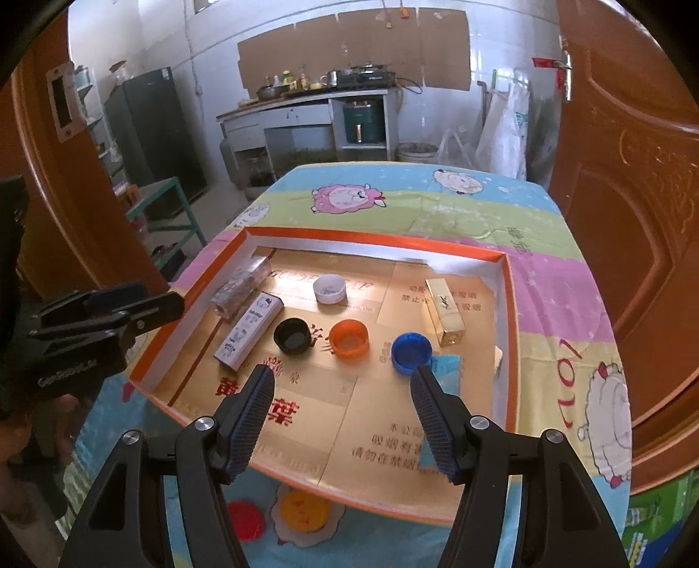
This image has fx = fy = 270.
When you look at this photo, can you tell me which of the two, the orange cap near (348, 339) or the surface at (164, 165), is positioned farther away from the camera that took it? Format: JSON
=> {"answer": "surface at (164, 165)"}
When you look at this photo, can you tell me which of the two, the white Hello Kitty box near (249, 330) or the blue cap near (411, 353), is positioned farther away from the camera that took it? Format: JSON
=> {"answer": "white Hello Kitty box"}
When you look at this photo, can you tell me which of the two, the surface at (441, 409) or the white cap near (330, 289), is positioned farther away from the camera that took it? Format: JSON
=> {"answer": "white cap near (330, 289)"}
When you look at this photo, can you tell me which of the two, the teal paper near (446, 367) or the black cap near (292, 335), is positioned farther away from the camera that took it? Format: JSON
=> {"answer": "black cap"}
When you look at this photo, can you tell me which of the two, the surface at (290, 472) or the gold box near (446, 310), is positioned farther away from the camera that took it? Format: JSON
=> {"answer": "gold box near (446, 310)"}
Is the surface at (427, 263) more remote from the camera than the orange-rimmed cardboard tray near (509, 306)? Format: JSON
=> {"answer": true}
